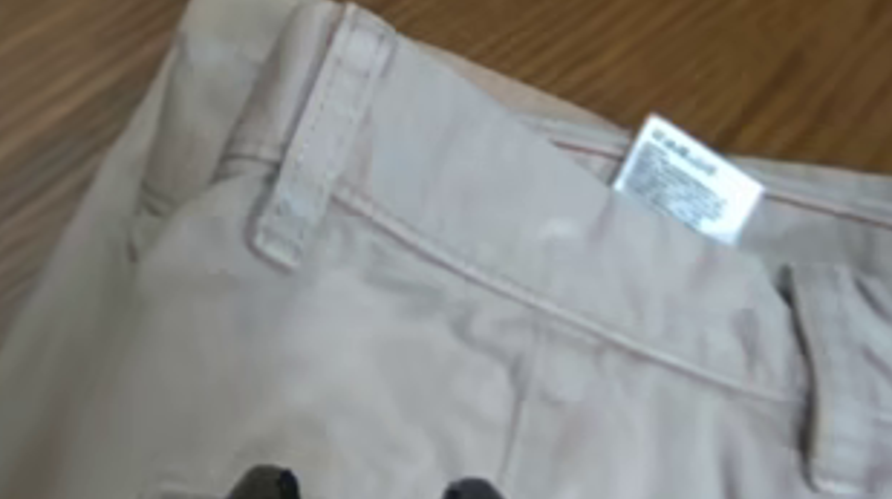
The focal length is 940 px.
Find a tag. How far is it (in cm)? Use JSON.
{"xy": [676, 171], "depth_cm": 23.8}
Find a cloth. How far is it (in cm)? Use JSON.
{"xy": [798, 425], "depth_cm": 20.8}
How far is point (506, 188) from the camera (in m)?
0.203
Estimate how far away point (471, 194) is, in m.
0.199
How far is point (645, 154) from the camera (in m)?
0.237
